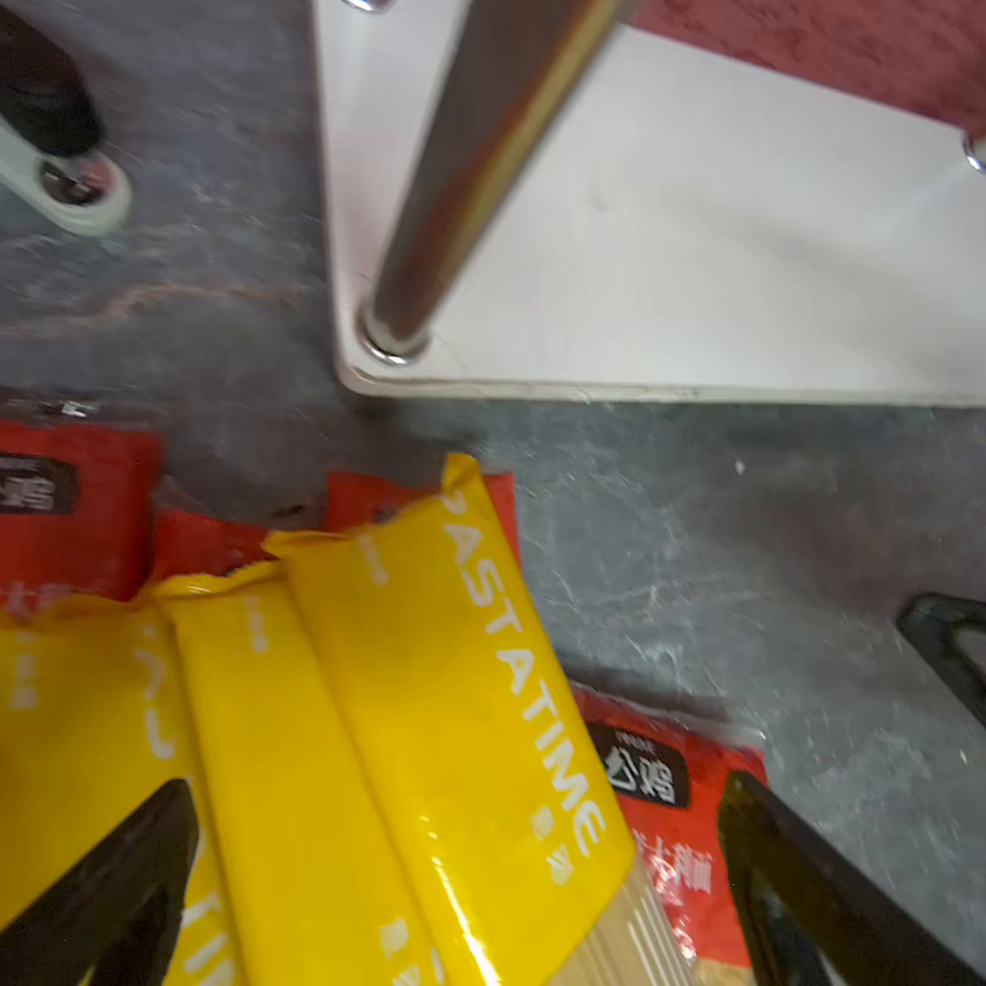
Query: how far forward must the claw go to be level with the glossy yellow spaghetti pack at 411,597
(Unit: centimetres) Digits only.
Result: 9.1
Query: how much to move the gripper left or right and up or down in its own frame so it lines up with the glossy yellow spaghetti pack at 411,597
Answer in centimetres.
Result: 1.4 to the left; 2.6 down
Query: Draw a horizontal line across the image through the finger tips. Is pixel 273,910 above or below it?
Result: below
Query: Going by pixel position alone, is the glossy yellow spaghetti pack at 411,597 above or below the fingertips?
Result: above
